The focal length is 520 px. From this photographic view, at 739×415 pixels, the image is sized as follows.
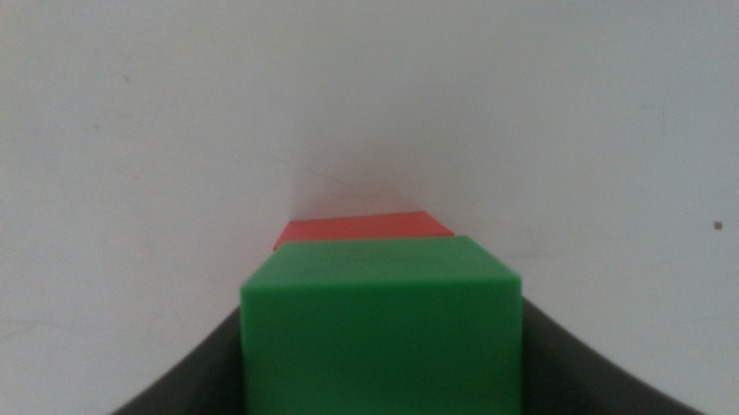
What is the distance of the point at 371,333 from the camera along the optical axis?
0.10 m

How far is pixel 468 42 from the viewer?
187 millimetres

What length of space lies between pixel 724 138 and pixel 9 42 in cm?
25.3

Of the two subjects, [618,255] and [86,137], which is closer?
[86,137]

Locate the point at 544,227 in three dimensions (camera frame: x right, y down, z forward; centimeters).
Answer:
(6.5, 0.7, 19.5)

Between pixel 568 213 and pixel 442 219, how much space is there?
47 mm

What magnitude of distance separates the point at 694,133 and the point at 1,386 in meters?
0.26

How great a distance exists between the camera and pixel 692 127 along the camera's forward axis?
19.5 centimetres

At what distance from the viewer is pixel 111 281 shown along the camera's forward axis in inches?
7.10

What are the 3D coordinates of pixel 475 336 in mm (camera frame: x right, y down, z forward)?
(20, 24, 97)

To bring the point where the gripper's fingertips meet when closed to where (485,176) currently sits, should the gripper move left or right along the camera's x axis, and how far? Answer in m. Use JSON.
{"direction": "right", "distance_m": 0.039}

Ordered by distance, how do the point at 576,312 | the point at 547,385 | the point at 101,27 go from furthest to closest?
the point at 576,312 > the point at 101,27 > the point at 547,385

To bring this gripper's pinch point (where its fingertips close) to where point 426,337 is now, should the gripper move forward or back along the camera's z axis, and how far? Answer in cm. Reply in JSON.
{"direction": "back", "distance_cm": 2.4}

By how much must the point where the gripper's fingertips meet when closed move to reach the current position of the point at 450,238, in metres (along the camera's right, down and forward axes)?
(0.022, -0.022, 0.045)

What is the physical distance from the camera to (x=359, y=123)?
0.607ft

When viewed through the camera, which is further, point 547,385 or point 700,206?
point 700,206

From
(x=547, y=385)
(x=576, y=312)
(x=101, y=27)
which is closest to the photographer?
(x=547, y=385)

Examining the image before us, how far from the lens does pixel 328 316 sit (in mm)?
94

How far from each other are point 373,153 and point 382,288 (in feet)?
0.32

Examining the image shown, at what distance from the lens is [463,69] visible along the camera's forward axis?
0.616 feet

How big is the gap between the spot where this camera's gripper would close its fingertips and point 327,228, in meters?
0.07

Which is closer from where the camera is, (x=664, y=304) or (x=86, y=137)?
(x=86, y=137)

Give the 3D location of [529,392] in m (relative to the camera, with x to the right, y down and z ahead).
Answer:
(0.030, 0.034, 0.097)

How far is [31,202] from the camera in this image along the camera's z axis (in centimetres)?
17.6

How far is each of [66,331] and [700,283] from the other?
23.2 cm

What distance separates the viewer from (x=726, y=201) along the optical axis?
199mm

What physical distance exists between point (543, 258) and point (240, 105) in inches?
4.82
